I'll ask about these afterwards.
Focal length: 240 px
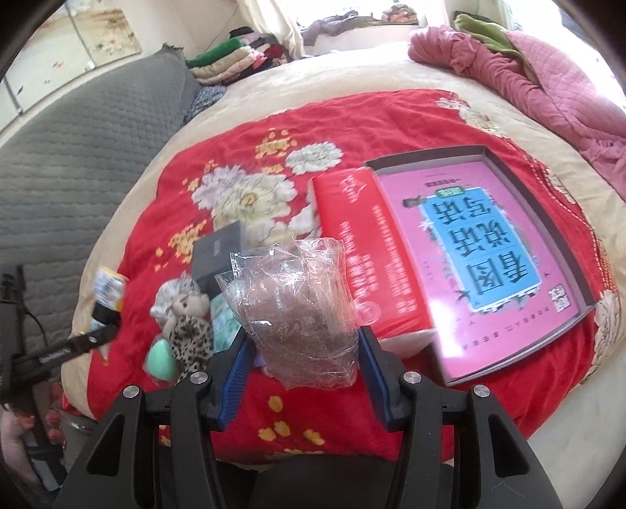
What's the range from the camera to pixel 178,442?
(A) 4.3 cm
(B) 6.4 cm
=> A
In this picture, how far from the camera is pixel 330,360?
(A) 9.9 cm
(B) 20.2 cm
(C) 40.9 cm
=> A
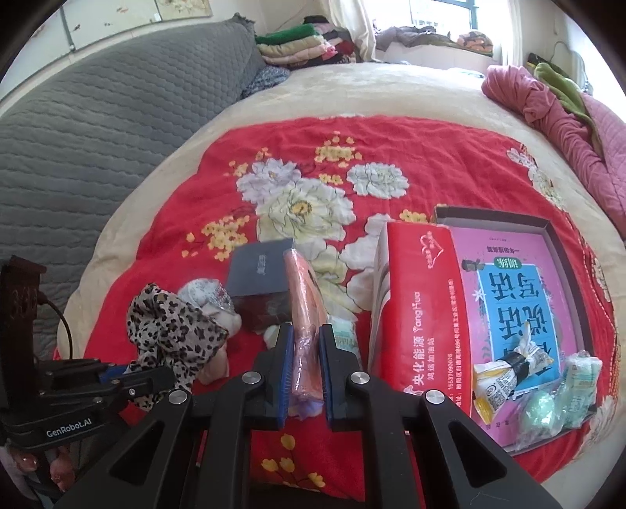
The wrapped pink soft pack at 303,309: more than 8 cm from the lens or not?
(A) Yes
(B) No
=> A
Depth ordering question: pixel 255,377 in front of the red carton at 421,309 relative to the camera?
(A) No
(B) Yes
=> B
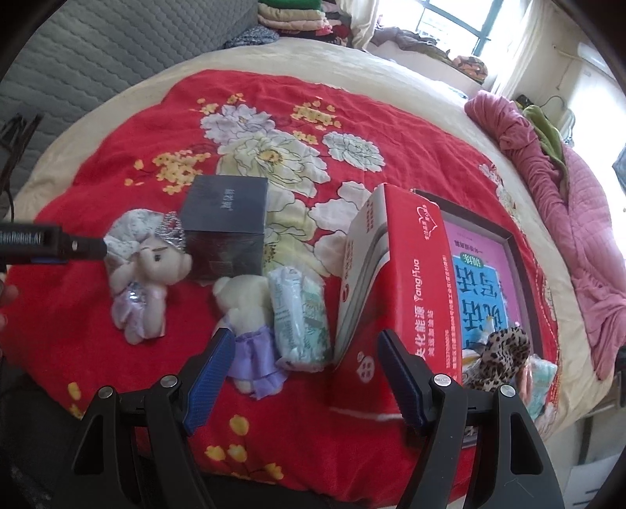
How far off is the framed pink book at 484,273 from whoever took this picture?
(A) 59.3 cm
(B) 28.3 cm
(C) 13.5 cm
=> B
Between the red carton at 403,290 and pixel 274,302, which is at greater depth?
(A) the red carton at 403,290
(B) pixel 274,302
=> B
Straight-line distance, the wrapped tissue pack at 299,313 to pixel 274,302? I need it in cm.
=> 2.1 cm
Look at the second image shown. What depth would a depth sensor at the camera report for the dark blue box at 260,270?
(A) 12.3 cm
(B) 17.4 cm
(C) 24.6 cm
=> C
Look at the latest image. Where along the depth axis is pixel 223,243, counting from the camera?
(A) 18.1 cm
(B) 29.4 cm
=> A
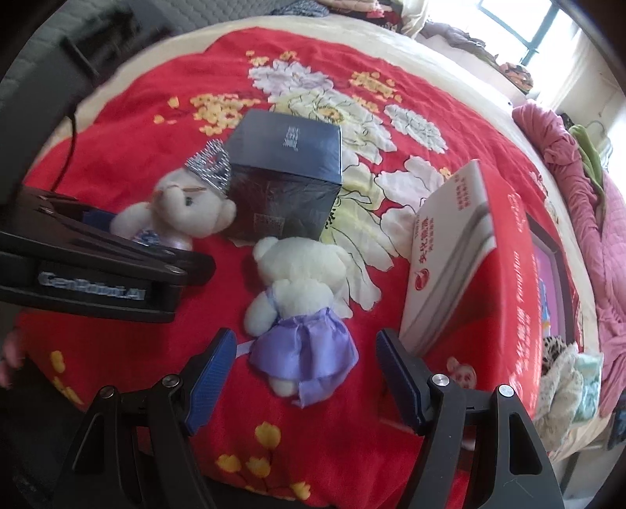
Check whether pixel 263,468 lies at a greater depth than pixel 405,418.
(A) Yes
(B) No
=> A
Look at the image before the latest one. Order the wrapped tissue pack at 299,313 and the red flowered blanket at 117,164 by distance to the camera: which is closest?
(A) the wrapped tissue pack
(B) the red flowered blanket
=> A
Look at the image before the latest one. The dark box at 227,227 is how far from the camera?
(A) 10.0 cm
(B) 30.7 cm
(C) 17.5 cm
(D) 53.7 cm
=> C
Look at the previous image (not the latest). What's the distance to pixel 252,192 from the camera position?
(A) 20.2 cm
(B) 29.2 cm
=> A
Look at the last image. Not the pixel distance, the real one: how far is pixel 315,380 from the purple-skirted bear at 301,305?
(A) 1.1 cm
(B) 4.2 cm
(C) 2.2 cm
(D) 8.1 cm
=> B
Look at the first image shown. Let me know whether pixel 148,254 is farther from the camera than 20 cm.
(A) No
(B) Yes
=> B
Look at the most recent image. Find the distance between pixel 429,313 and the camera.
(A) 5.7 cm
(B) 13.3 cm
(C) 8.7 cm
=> B
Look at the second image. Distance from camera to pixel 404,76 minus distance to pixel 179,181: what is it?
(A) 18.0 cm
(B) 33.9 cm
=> B
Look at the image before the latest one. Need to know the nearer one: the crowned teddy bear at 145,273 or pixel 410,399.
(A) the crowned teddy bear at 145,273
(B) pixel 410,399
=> B
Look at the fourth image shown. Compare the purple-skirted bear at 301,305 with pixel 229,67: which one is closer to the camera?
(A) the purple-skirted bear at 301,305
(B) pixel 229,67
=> A
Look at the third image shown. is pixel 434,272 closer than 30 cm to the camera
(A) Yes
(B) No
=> A
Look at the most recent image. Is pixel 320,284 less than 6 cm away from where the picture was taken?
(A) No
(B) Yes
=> A
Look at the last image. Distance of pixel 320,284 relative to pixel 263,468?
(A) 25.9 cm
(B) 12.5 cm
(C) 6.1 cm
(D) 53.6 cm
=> B
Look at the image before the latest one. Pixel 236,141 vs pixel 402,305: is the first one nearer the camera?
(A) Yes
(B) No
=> B
